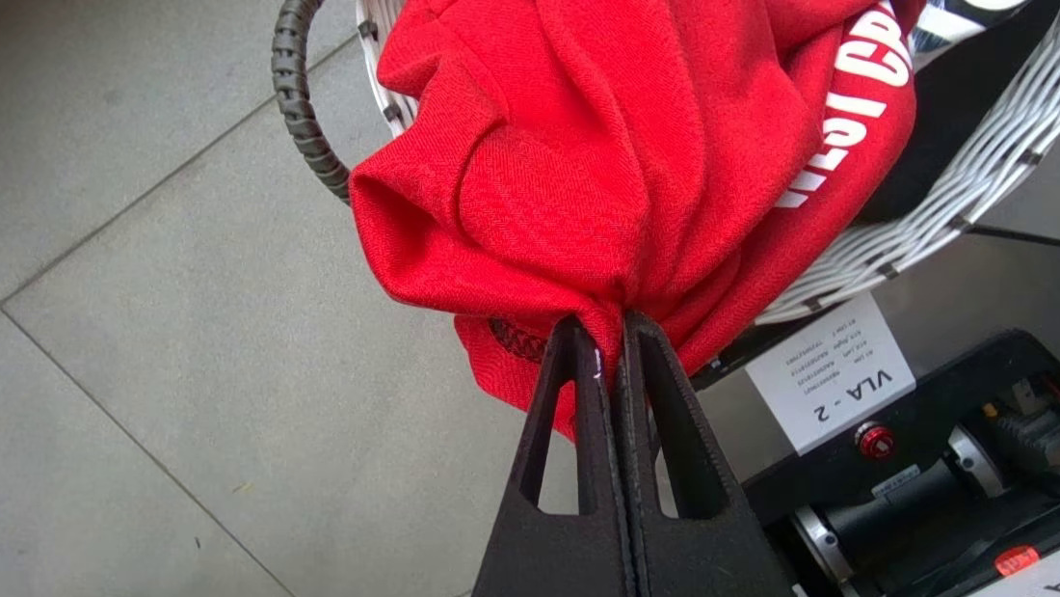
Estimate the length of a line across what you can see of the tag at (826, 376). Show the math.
Actual size ≈ 10.8 cm
Edge pixels: (771, 410), (893, 337)
Size in pixels = √((893 - 771)² + (410 - 337)²) = 142 px
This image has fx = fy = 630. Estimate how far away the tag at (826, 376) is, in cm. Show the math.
Depth = focal length × actual size / size in pixels = 630 × 10.8 / 142 = 47.9 cm
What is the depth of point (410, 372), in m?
0.756
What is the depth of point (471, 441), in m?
0.796
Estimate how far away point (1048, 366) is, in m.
0.464
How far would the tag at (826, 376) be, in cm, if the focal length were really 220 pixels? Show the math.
Depth = focal length × actual size / size in pixels = 220 × 10.8 / 142 = 16.7 cm
